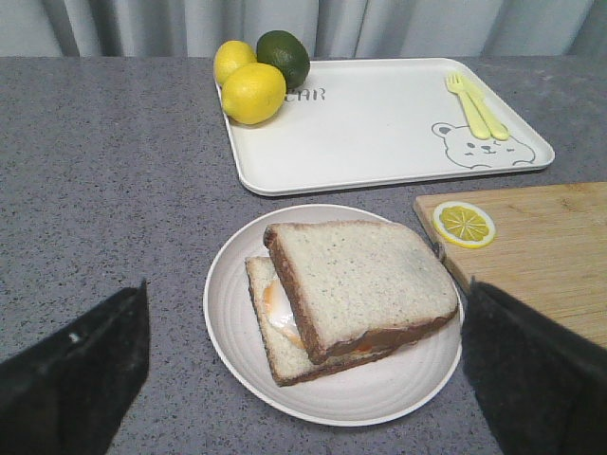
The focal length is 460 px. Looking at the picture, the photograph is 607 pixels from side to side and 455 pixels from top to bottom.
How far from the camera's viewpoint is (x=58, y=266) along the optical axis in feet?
1.252

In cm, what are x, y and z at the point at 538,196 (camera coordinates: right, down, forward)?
(24.5, -1.0, 49.1)

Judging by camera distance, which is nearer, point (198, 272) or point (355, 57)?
point (198, 272)

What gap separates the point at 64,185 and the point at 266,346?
0.264 metres

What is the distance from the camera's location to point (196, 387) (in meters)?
0.322

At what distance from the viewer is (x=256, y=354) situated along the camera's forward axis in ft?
1.117

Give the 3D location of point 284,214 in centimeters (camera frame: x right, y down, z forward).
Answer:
(-1.8, 0.7, 41.6)

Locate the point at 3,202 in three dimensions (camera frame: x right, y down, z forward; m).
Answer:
(-0.274, -0.004, 0.427)

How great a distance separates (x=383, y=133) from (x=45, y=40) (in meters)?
0.462

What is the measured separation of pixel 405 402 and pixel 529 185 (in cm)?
32.1

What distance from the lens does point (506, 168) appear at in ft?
1.748

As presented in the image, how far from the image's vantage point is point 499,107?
63.1cm

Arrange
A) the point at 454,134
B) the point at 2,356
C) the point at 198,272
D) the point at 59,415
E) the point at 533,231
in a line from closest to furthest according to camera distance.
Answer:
1. the point at 59,415
2. the point at 2,356
3. the point at 198,272
4. the point at 533,231
5. the point at 454,134

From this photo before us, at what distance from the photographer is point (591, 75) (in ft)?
2.458

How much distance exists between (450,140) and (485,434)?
0.349 metres

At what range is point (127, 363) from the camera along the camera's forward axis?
0.294 feet

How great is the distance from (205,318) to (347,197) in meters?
0.209

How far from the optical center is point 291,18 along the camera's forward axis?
667 millimetres

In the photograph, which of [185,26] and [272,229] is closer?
[272,229]

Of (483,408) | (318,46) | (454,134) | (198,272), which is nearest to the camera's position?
(483,408)

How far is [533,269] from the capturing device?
0.418 metres

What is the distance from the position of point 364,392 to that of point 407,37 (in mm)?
607
